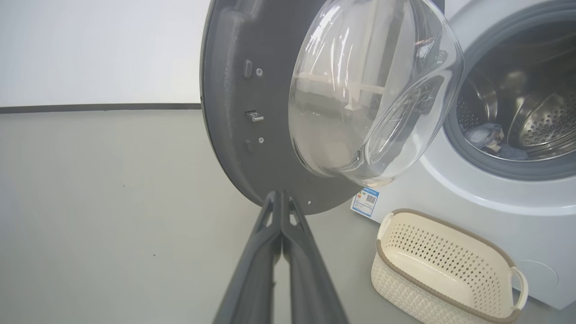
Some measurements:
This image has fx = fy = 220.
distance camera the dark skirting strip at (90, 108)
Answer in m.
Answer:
1.569 meters.
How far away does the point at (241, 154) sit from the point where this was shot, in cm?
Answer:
About 26.7 centimeters.
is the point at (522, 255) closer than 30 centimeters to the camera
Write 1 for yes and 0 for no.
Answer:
0
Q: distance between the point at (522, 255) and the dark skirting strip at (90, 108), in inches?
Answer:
It's about 93.0 inches.
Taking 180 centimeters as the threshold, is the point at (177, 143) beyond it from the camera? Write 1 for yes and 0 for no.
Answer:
0
